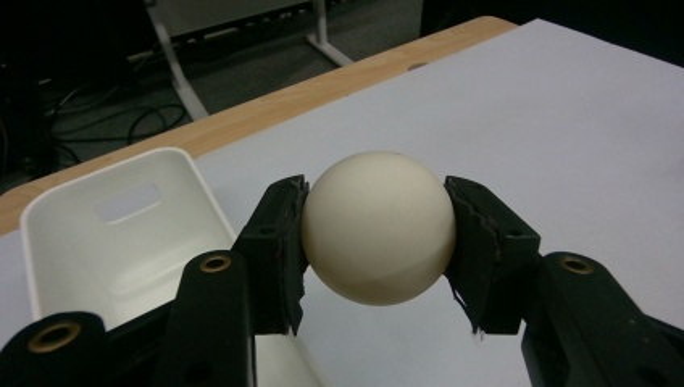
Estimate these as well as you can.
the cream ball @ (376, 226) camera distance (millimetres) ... 80
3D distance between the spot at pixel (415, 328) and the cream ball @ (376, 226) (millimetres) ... 194
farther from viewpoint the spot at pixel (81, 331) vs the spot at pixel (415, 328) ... spot at pixel (415, 328)
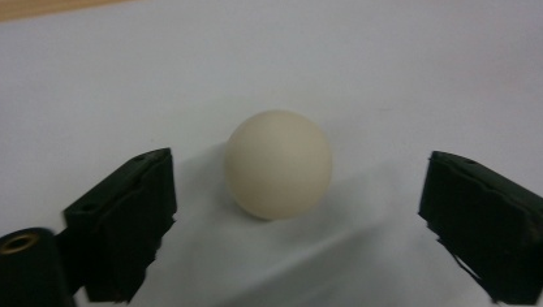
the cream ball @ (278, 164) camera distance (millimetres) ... 89
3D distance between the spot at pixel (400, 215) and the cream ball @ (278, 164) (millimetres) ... 65
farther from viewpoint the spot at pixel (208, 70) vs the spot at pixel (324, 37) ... spot at pixel (324, 37)
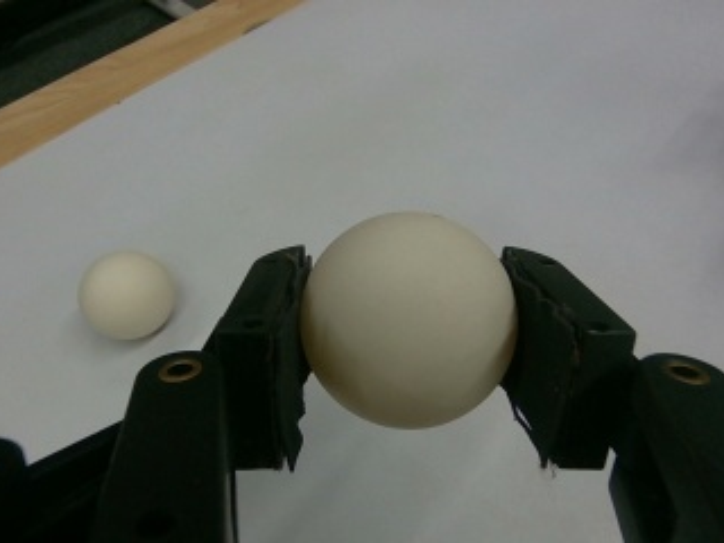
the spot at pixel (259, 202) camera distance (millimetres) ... 278
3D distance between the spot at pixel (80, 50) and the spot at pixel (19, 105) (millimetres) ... 1404
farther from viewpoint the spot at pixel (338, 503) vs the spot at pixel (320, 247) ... spot at pixel (320, 247)
